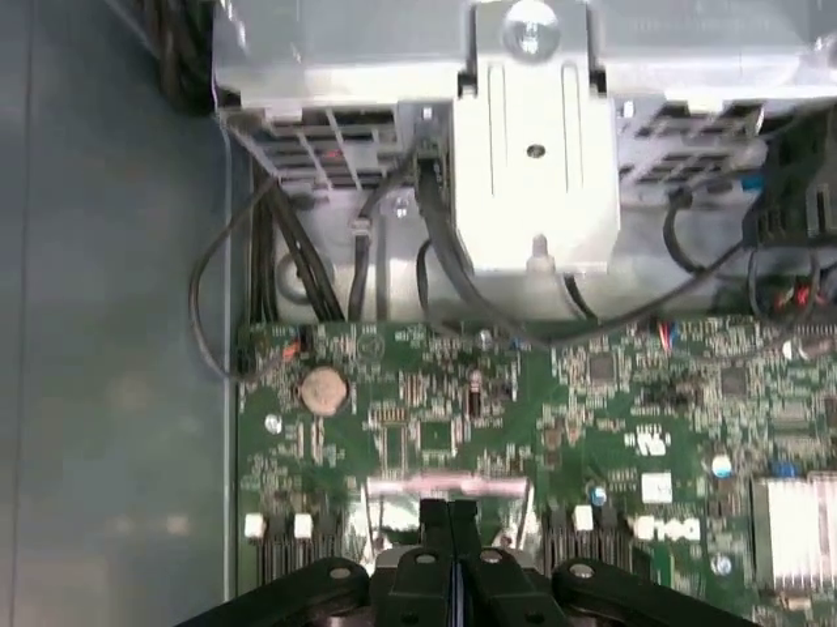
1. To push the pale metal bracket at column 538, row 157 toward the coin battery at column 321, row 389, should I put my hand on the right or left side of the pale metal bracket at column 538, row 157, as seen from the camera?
right
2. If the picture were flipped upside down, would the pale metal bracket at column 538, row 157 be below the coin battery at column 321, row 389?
yes
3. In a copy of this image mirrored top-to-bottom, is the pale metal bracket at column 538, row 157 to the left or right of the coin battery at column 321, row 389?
right
